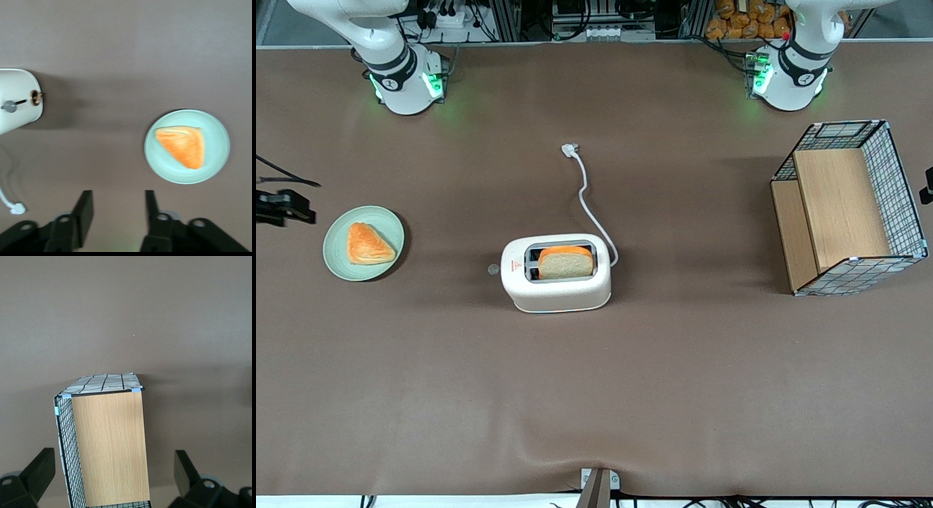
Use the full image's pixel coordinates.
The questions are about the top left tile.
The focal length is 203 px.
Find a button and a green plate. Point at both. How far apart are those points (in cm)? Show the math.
Button: pixel (9, 107), depth ≈ 38.8 cm
Green plate: pixel (215, 162), depth ≈ 51.1 cm
Offset in the image plane ≈ 46.4 cm
Depth offset = 51.1 - 38.8 = 12.3 cm
Straight-line distance = sqrt(offset in the image plane^2 + depth offset^2) = sqrt(46.4^2 + 12.3^2) = 48.0 cm
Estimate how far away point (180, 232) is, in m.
0.10
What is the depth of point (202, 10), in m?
0.42
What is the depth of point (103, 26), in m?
0.46
